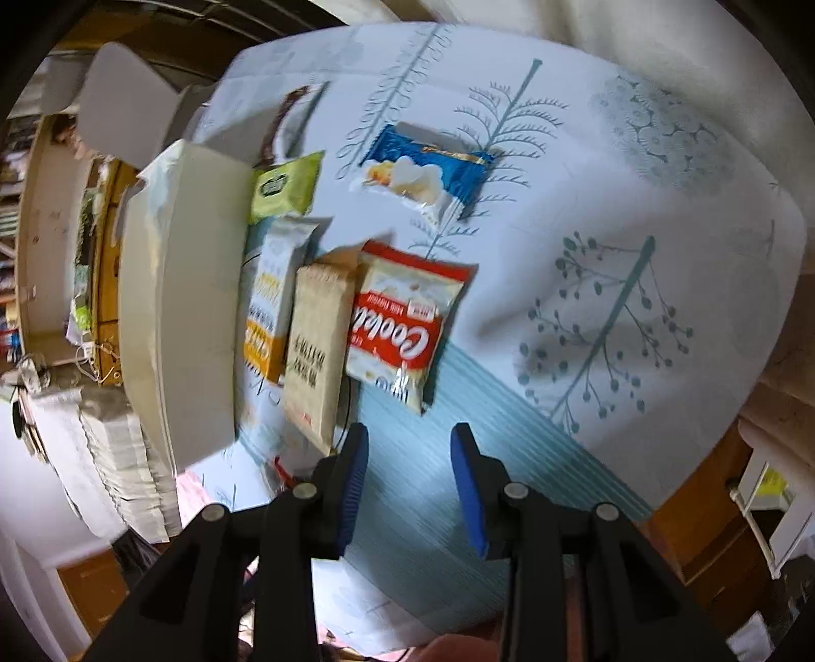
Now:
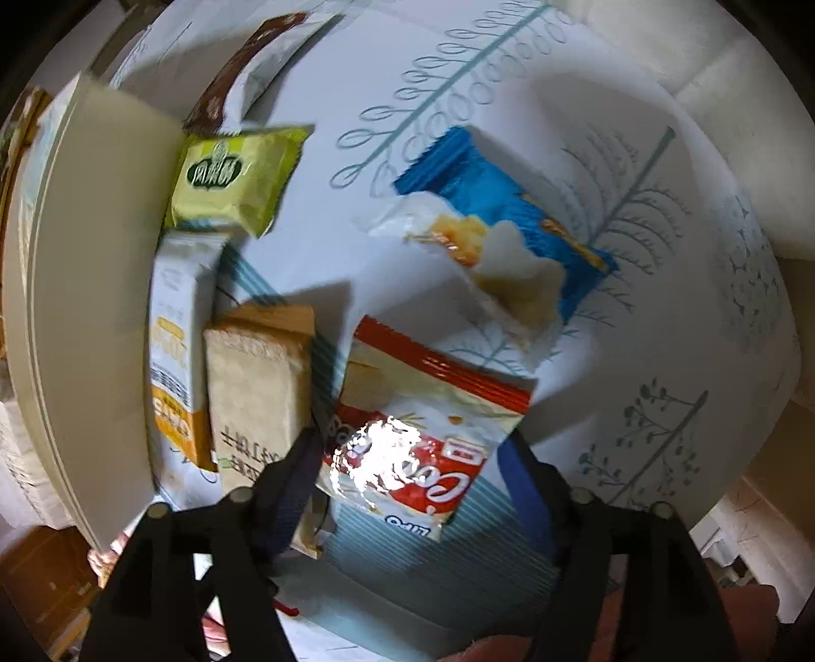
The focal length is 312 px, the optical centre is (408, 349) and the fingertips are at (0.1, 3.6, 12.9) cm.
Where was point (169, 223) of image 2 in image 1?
[252, 220]
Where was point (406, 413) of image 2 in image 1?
[385, 287]
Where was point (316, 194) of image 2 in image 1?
[330, 185]
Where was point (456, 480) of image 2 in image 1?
[418, 336]
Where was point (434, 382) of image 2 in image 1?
[405, 268]
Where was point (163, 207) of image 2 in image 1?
[247, 212]
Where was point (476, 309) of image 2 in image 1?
[418, 218]
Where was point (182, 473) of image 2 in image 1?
[255, 407]
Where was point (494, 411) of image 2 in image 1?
[442, 281]
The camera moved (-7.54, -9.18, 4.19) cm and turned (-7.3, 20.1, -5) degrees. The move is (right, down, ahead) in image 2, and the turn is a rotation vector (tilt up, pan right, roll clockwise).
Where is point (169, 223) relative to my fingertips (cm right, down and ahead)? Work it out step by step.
Same point in image 1: (252, 220)
Lens distortion: too large to triangulate
Depth ≈ 12.6 cm
Right of the camera ≈ -13.4 cm
Down from the camera ≈ -7.1 cm
Offset = (right, down, depth) - fingertips = (-13.4, -7.1, 12.6) - (0.1, 3.6, 12.9) = (-13.5, -10.7, -0.3) cm
Is that point where the fingertips would close? no
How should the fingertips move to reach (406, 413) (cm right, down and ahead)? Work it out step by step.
Same point in image 1: (385, 287)
Lens distortion: small
Corrected for the turn = (385, 287) rotated by (7.3, -20.1, 5) degrees = (272, 229)
Disparity in y = 229 - 413 = -184 px
Pixels from centre = 229 - 349 = -120 px
Depth = (focal length * move down - pixels from centre * move ahead) / disparity = (312 * (-9.18) - (-120) * 4.19) / (-184) = (-2864.16 - (-502.8)) / (-184) = -2361.36 / (-184) = 12.8 cm
Right of the camera = (x - centre x) * depth / focal length = (406 - 408) * 12.8 / 312 = -0.1 cm
Down from the camera = (y - centre y) * depth / focal length = (413 - 349) * 12.8 / 312 = 2.6 cm
Offset = (right, down, depth) - fingertips = (-0.1, 2.6, 12.8) - (0.1, 3.6, 12.9) = (-0.2, -1.0, -0.1) cm
Is that point where the fingertips would close? maybe
